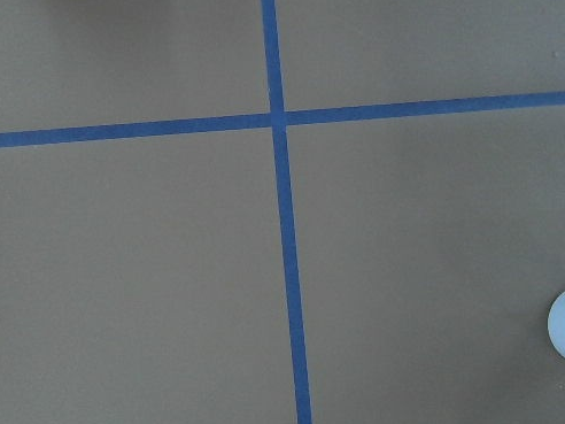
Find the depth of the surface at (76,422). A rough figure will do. About 0.36 metres.
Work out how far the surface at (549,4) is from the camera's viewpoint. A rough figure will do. About 0.40 metres.
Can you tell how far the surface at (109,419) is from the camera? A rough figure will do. About 0.36 metres.
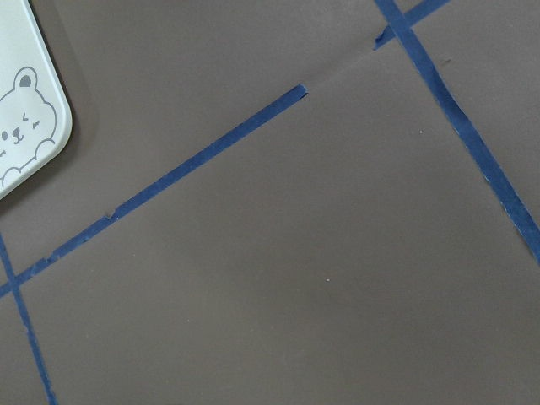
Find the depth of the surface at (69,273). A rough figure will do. About 0.34 metres.
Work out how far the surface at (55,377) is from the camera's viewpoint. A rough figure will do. About 0.34 metres.
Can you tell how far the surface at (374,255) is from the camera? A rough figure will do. About 0.25 metres.
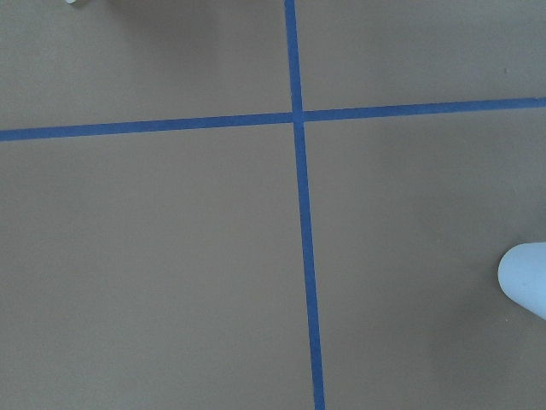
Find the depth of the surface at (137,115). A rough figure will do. About 0.37 metres.
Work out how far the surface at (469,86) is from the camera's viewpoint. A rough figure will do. About 0.38 metres.
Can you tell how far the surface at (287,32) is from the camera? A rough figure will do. About 0.37 metres.
